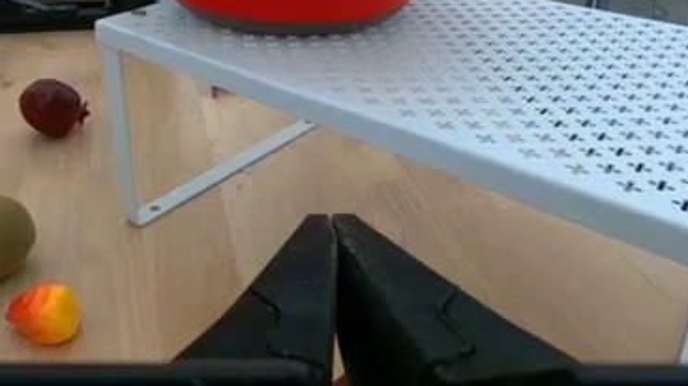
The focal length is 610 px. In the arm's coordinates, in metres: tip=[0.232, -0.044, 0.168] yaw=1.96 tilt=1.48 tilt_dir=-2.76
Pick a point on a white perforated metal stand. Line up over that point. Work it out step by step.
White perforated metal stand: at (660, 130)
Spot straight below the gripper: below the picture
Offset right in the picture ≈ 0.135 m
Offset up in the picture ≈ 0.111 m
Picture right, in the arm's axes = (cos(yaw), sin(yaw)) = (cos(1.96), sin(1.96)) = (-0.379, 0.925)
Picture up, in the arm's axes = (-sin(yaw), cos(yaw)) = (-0.925, -0.379)
Move = offset right × picture right + offset up × picture up = 0.135 × (-0.379, 0.925) + 0.111 × (-0.925, -0.379) = (-0.154, 0.083) m
New position = tip + move = (0.232, -0.044) + (-0.154, 0.083) = (0.078, 0.039) m
Distance to move = √((-0.154)² + 0.083²) = 0.175 m
Lined up before moving (within 0.02 m)? 0.175 ≥ 0.02, so no
